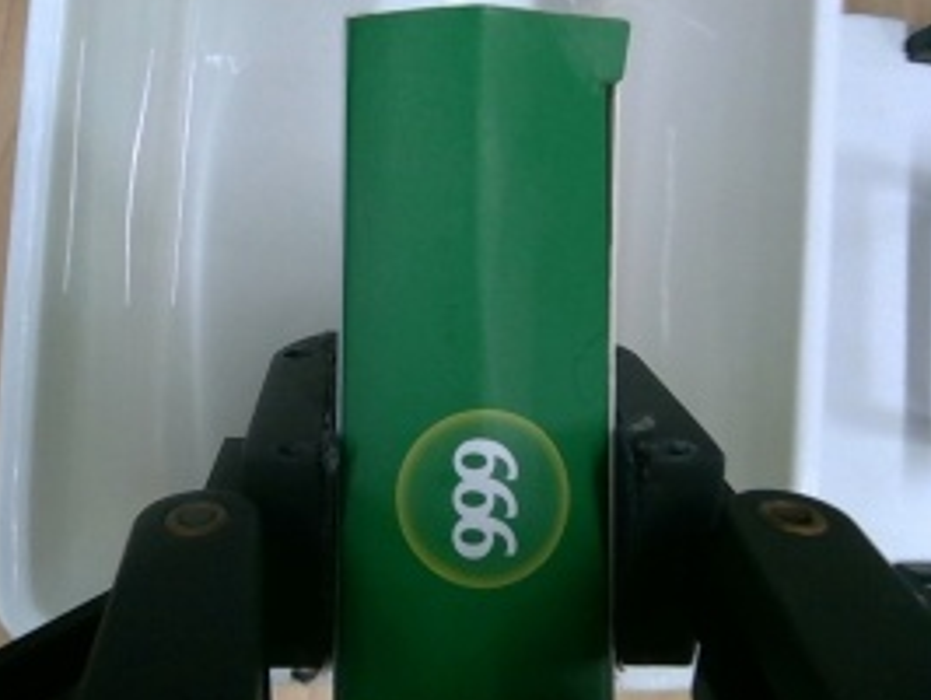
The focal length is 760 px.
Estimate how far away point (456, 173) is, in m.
0.08
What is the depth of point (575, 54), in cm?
8.4
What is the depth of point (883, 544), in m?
0.29
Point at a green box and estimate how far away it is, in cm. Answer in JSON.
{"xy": [474, 642], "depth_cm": 8.0}
